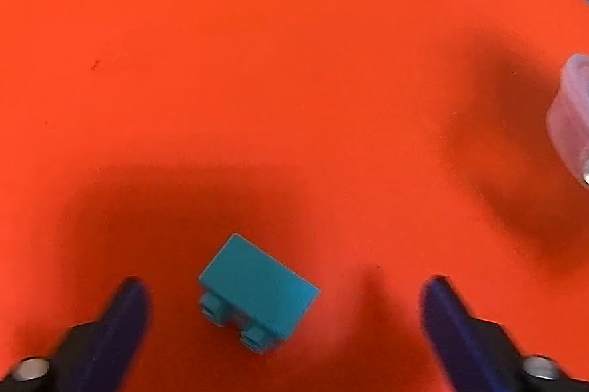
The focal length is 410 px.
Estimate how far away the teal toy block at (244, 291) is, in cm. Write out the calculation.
True size ≈ 3.1 cm
Opposite edges: (207, 266), (295, 326)
Size in the image = √((295 − 207)² + (326 − 266)²) = 107 px
Depth = focal length × true size / size in the image = 410 × 3.1 / 107 = 11.9 cm
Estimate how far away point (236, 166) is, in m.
0.170
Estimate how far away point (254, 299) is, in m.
0.113
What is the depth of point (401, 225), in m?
0.166
